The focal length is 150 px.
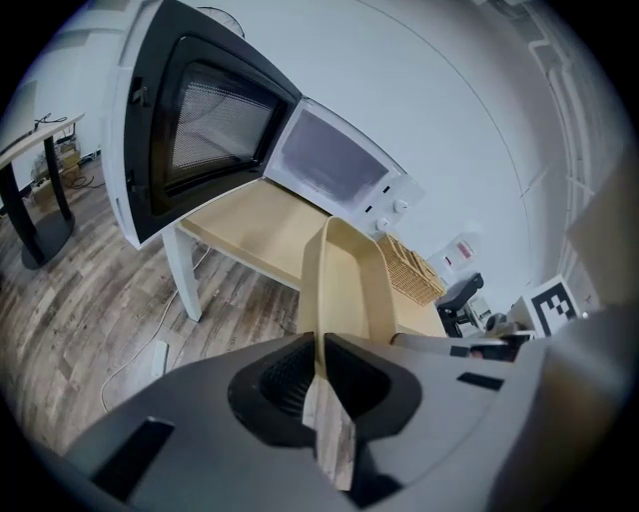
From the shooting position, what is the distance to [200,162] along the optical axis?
16.6 cm

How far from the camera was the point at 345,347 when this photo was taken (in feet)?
0.283

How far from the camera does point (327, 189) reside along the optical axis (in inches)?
16.95

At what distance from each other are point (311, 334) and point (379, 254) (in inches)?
5.41

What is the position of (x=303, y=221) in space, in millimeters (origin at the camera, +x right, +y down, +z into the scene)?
(-43, -92, 381)

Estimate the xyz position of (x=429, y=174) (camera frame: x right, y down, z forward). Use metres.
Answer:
(0.926, -0.694, 1.008)

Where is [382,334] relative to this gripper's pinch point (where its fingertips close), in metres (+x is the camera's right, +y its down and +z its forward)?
(0.065, 0.036, 0.046)

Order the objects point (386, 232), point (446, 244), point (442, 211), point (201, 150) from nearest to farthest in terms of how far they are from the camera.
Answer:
point (201, 150) → point (386, 232) → point (442, 211) → point (446, 244)

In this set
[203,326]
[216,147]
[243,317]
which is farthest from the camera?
[243,317]

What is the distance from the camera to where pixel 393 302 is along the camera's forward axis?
16.1cm

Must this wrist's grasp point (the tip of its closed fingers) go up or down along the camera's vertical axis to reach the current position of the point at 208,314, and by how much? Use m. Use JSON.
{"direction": "down", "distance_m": 0.277}

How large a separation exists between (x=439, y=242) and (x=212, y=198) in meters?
1.900

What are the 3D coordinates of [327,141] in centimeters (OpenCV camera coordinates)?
(2.2, -29.8, 33.3)

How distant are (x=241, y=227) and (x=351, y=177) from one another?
326 mm

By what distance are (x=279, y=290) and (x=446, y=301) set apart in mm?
2413

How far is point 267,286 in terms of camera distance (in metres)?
1.068

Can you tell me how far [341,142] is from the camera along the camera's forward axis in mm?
331

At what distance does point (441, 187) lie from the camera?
104.9cm

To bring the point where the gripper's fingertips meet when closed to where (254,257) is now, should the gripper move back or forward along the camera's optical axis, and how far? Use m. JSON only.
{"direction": "forward", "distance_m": 0.125}

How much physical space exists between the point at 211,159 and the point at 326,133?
28.1 cm

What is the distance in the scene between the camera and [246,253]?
23.2 cm

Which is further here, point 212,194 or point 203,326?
point 203,326

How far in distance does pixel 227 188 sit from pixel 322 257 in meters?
0.266

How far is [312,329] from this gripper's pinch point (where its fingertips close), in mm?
15

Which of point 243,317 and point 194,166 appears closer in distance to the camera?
point 194,166

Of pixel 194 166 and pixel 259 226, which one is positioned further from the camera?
pixel 259 226

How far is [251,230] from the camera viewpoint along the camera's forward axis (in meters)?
0.263
